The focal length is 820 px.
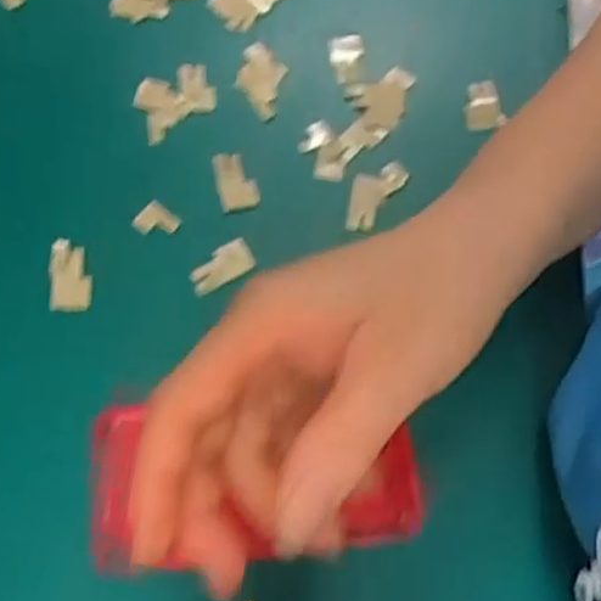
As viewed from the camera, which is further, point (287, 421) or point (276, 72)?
point (276, 72)

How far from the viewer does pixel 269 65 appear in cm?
40.3

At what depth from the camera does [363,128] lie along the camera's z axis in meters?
0.391

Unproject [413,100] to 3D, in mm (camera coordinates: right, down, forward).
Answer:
(54, -97, 398)

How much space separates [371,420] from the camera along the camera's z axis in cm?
21.4

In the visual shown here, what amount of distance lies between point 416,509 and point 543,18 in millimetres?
258

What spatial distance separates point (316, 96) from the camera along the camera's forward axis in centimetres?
39.5

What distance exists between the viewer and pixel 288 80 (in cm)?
40.0

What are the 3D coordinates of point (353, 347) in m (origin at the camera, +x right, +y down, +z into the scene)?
(0.014, 0.012, 0.222)

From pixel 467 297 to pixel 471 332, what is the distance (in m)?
0.010

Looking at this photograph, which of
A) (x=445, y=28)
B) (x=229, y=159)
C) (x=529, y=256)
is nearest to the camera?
(x=529, y=256)

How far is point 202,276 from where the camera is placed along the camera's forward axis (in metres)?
0.357

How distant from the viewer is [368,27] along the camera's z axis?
41.3 cm

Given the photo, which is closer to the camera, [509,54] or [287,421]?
[287,421]

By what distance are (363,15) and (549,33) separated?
0.311 feet

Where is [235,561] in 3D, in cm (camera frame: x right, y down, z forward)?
(-1.9, 7.4, 23.7)

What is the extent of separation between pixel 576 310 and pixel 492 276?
0.112 m

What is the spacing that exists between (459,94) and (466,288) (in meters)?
0.192

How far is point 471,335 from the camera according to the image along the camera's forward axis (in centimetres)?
24.0

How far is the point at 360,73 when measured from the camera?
404 millimetres

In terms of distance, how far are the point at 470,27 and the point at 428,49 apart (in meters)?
0.027

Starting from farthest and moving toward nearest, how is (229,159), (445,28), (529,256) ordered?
1. (445,28)
2. (229,159)
3. (529,256)

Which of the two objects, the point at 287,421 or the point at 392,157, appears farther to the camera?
the point at 392,157
